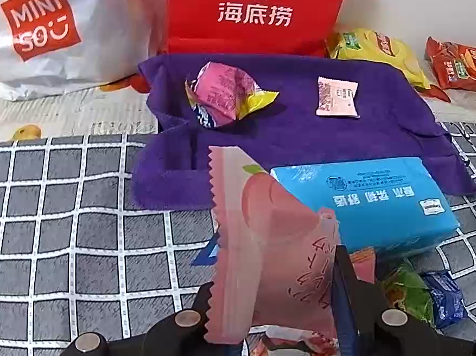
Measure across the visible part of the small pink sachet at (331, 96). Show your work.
True size ~ 4.7 cm
Edge pixels: (318, 96), (354, 97)
Size in the image = sqrt((354 - 318)**2 + (97 - 96)**2) = 36 px
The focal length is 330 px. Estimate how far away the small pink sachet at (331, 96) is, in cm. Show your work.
Distance from the camera = focal length * true size / size in the image = 330 * 4.7 / 36 = 43.1 cm
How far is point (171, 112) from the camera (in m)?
0.332
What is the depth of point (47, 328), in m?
0.181
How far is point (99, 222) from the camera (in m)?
0.250
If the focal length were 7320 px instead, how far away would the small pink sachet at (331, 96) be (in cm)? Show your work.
Distance from the camera = focal length * true size / size in the image = 7320 * 4.7 / 36 = 955.7 cm
